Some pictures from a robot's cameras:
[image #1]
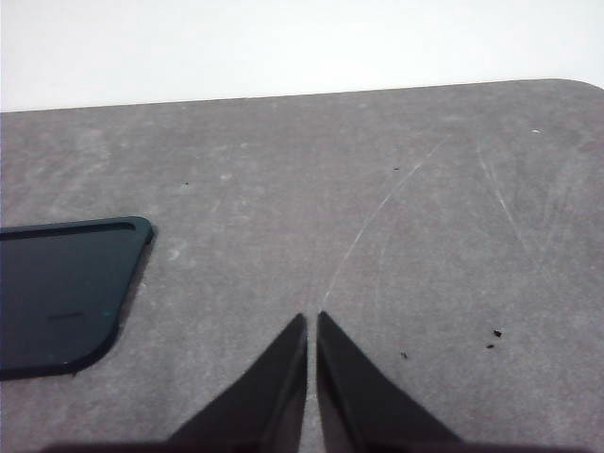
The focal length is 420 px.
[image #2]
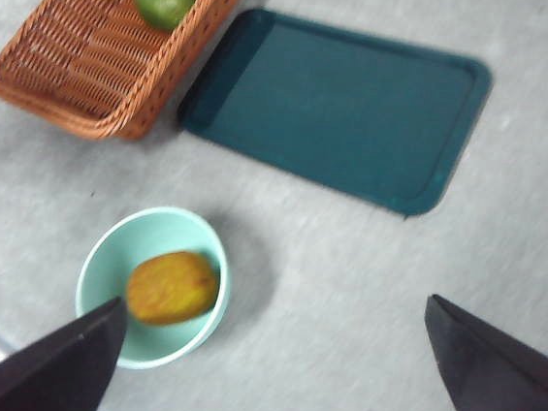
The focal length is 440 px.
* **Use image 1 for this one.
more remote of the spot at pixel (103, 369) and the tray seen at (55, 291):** The tray seen at (55, 291).
